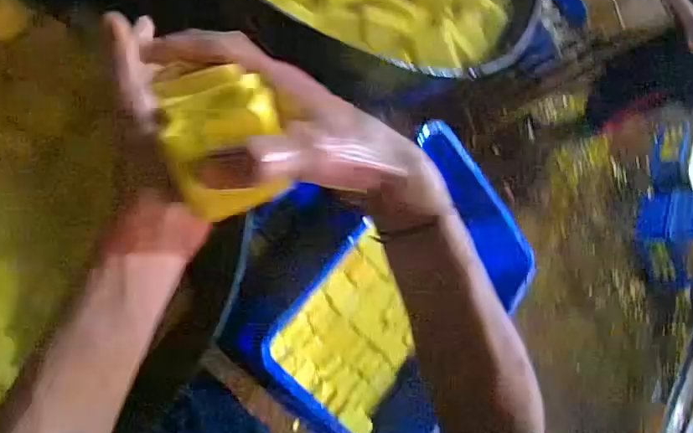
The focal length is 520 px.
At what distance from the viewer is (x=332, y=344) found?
2.783 feet

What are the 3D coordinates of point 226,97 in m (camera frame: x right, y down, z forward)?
(-0.057, -0.059, 0.248)

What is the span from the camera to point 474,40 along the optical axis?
1.704ft

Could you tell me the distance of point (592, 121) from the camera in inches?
91.85

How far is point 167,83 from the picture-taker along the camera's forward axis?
251mm

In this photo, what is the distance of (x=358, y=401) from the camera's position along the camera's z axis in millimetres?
860

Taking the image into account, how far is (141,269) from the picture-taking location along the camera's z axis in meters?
0.26

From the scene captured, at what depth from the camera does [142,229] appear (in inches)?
9.88

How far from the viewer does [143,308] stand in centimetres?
26.2

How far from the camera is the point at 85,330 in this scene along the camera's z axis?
236 mm
